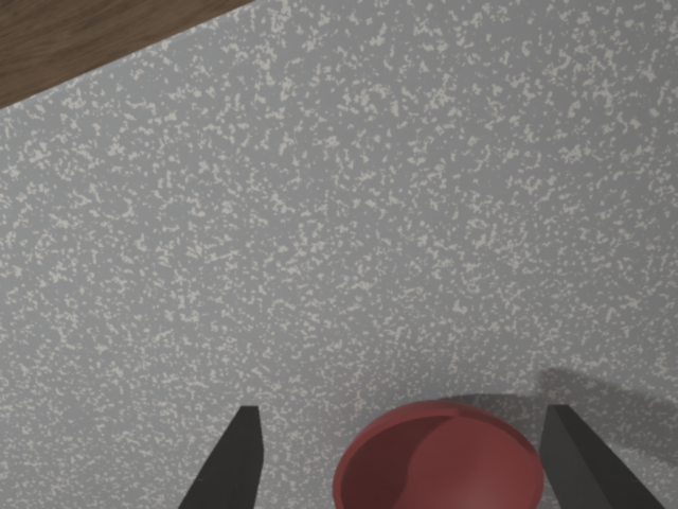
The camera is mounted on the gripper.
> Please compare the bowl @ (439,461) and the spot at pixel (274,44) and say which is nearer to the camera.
The spot at pixel (274,44)
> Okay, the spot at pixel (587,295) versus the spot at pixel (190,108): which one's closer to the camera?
The spot at pixel (190,108)
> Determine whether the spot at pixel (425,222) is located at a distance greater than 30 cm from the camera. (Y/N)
N
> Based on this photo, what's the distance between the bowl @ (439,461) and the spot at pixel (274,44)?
16.5 cm
